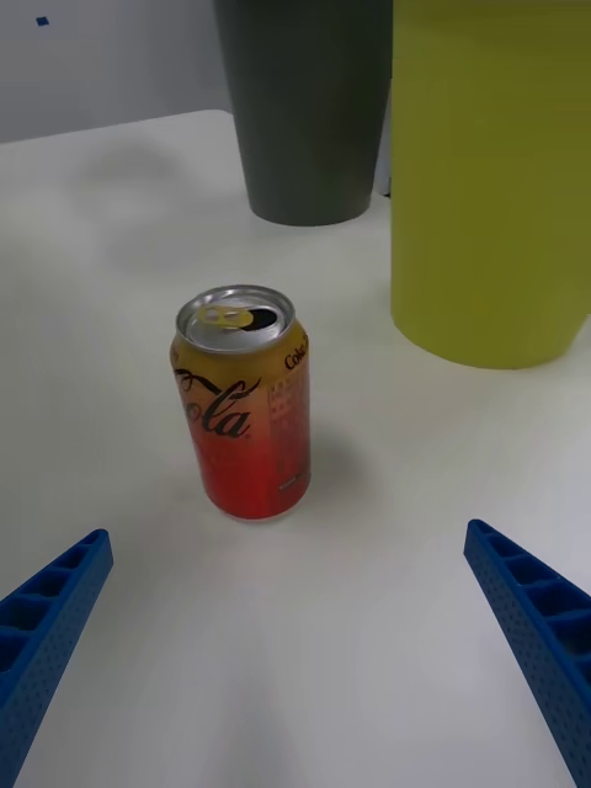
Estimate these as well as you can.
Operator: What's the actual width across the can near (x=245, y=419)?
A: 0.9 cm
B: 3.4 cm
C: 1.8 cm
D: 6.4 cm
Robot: D
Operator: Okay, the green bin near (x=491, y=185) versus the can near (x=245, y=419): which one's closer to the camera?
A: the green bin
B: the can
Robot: B
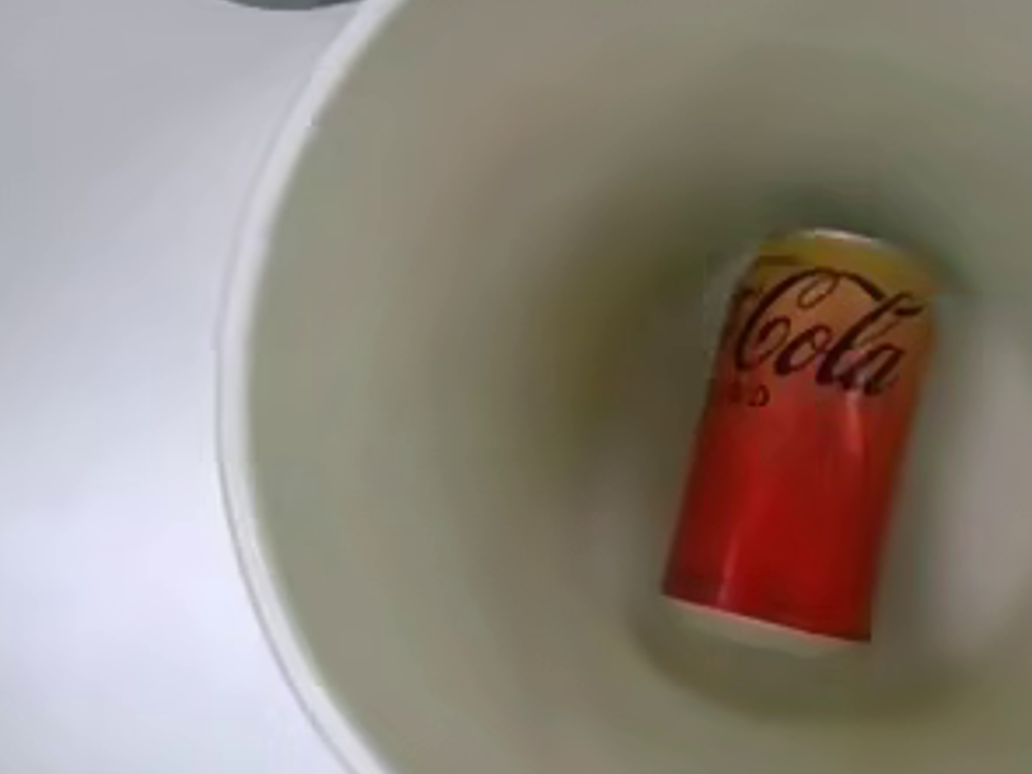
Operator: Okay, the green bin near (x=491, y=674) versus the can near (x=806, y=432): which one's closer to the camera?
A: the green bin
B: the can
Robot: A
